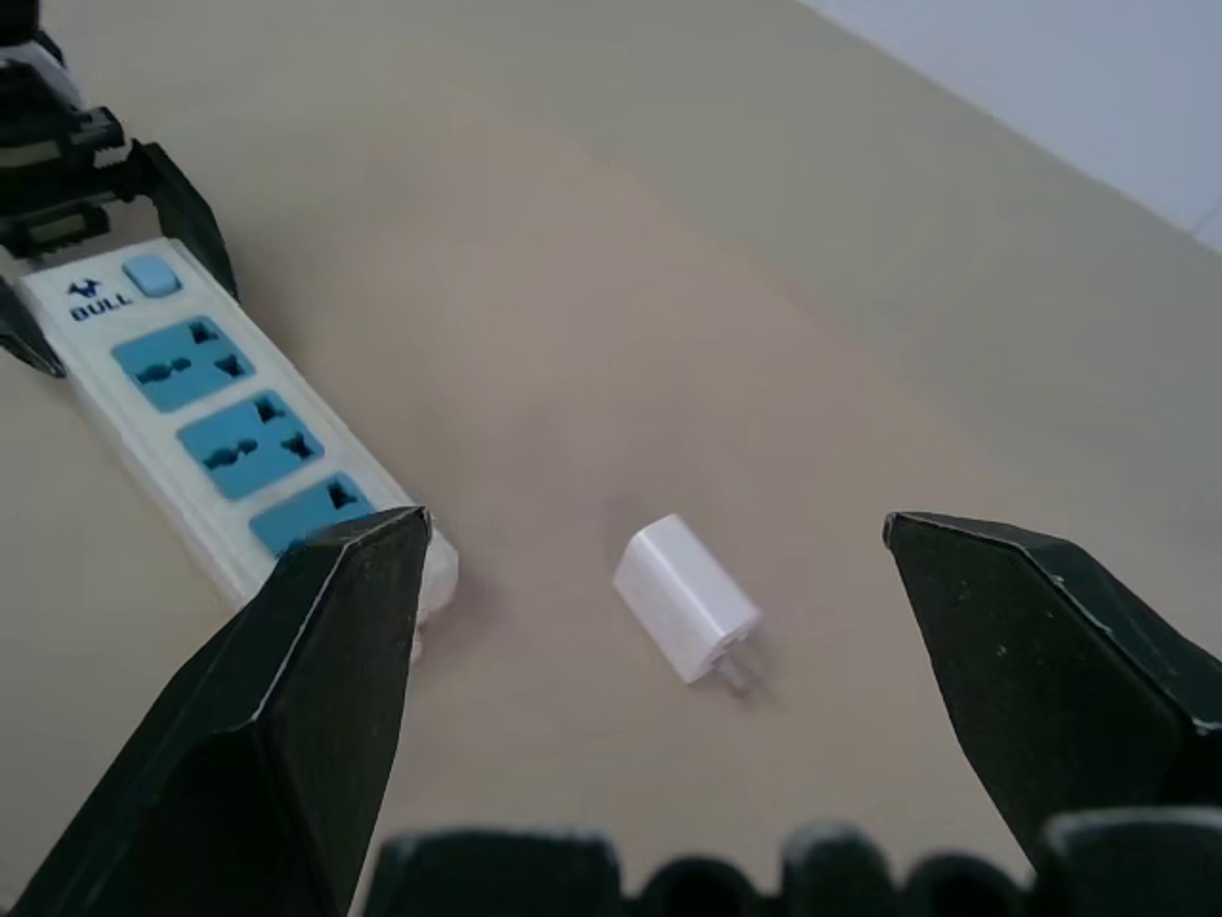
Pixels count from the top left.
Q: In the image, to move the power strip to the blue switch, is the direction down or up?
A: up
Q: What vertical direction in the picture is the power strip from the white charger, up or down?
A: up
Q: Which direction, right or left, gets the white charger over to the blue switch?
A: left
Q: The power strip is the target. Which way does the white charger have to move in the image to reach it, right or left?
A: left
